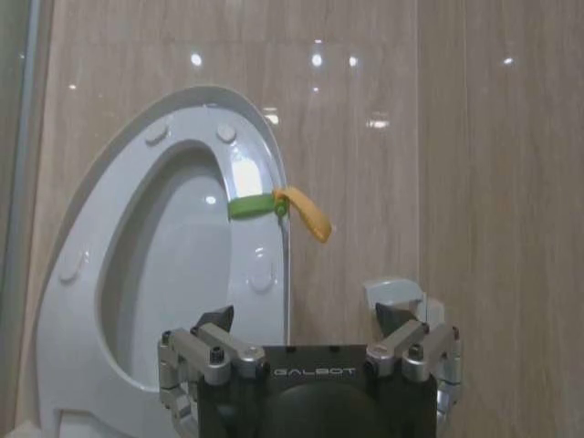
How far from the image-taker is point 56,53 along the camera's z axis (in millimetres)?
890

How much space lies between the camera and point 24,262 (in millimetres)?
818

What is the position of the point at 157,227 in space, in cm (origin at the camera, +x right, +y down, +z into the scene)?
(-23.2, 0.1, 50.2)

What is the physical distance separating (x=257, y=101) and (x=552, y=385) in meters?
0.755

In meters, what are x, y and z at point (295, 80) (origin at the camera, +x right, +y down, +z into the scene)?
(0.003, -0.312, 0.845)

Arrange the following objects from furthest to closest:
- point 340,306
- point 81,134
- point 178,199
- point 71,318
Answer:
1. point 81,134
2. point 340,306
3. point 178,199
4. point 71,318

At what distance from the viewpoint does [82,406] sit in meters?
0.422

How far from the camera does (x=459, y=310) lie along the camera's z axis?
55.6 cm

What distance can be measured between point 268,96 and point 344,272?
0.425m

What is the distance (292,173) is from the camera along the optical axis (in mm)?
800

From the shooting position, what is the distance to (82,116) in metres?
0.890

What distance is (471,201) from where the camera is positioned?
52.5cm

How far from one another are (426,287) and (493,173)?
0.984 feet

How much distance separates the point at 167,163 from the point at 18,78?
67.6cm

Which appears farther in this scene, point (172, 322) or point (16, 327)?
point (16, 327)

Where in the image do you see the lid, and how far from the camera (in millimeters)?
[174,237], 498 millimeters

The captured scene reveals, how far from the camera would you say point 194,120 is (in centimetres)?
51.0
